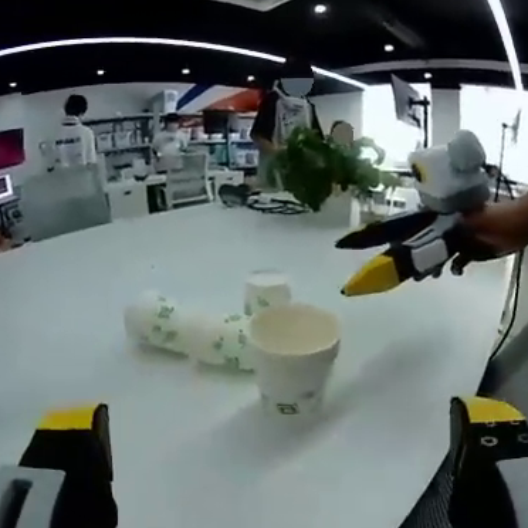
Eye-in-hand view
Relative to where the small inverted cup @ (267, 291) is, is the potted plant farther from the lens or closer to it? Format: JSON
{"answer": "farther"}
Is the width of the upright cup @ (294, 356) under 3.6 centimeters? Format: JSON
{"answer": false}
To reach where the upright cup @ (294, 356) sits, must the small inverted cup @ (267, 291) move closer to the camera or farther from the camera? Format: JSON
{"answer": "closer"}
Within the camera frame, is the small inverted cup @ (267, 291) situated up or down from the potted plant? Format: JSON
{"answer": "down"}
